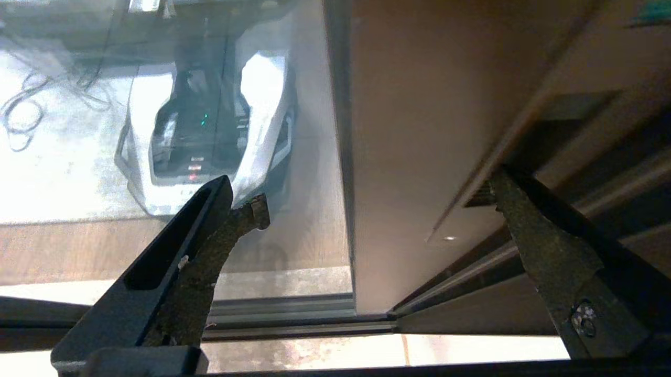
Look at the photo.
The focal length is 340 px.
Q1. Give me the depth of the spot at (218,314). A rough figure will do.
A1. 1.09 meters.

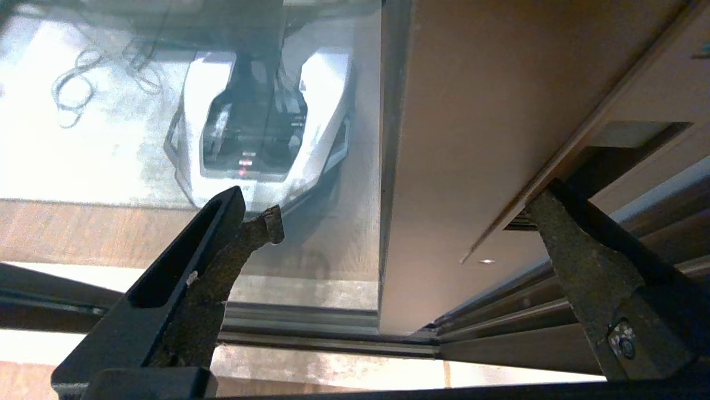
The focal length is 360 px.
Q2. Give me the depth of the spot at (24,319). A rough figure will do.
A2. 0.83 meters.

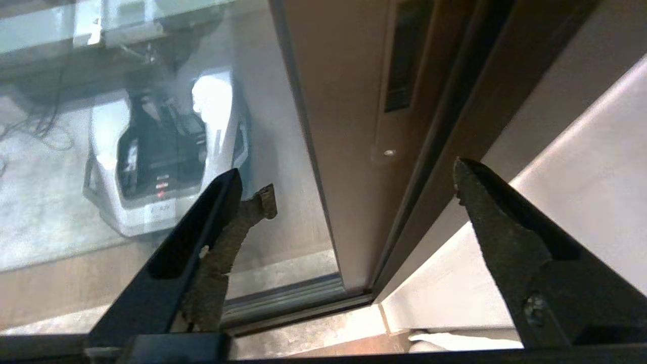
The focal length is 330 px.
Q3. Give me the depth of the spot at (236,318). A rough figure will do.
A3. 1.12 meters.

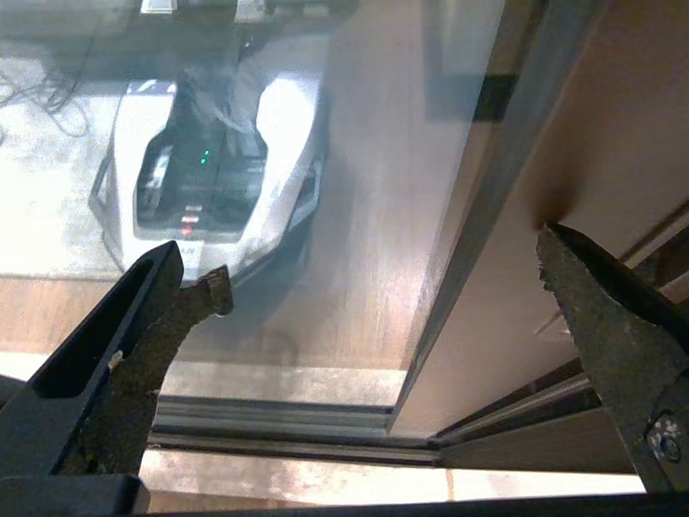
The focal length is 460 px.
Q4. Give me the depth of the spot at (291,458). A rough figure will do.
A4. 1.08 meters.

